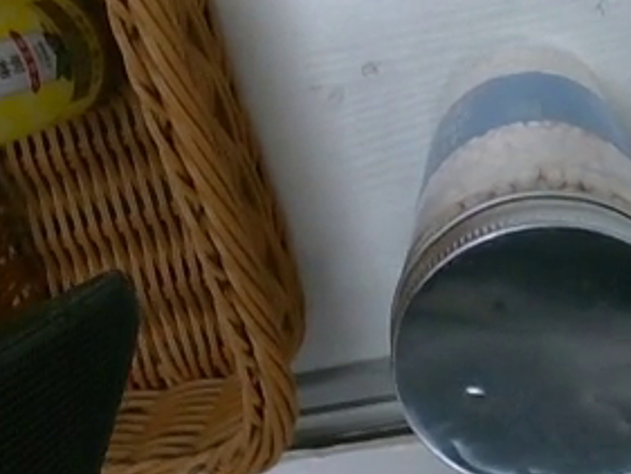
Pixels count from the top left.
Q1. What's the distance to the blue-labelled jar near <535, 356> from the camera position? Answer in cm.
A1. 16 cm

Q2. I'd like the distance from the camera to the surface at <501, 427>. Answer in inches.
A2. 6 in

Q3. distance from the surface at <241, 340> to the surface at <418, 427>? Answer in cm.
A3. 11 cm

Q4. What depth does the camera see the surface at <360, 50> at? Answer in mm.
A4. 292 mm

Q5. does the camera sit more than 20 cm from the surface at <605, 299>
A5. no

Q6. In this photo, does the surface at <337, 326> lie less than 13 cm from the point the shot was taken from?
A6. no

